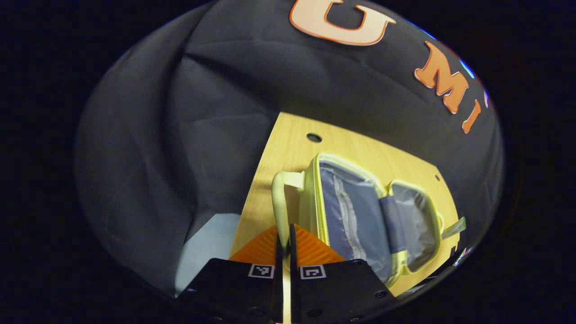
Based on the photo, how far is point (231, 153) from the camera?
0.638 meters

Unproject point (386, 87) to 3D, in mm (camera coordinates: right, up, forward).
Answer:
(360, 324, 359)

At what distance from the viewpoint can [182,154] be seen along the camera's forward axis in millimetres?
530

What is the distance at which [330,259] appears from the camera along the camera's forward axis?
0.077 m

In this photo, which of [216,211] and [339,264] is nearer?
[339,264]

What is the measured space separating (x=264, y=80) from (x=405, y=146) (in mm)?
761

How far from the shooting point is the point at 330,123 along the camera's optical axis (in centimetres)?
58.9

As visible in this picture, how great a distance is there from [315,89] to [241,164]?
0.515m

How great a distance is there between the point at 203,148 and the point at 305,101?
500mm

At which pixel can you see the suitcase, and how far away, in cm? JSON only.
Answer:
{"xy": [360, 216], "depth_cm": 25.0}

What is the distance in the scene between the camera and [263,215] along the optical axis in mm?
239

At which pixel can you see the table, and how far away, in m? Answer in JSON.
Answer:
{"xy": [288, 153], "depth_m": 0.402}

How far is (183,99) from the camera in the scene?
397mm

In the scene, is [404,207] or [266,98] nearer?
[404,207]

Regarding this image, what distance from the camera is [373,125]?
535 mm

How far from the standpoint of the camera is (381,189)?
0.295m

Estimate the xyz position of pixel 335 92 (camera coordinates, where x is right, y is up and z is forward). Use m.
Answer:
(0.176, 0.304, 0.449)

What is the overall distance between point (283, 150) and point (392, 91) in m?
0.486

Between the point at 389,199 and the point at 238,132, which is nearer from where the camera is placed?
the point at 389,199

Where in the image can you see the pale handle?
(280,204)
